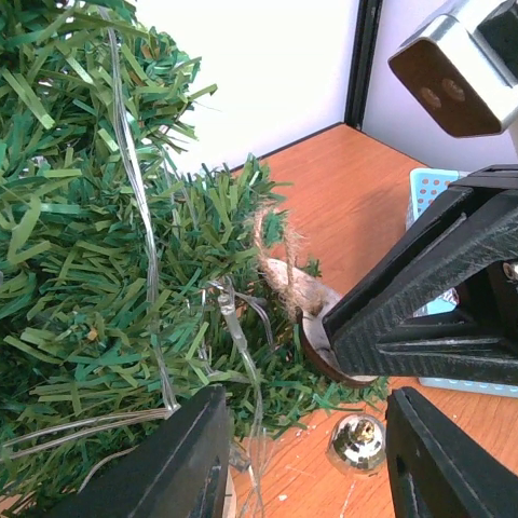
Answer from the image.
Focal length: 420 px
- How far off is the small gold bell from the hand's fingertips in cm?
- roughly 16.9 cm
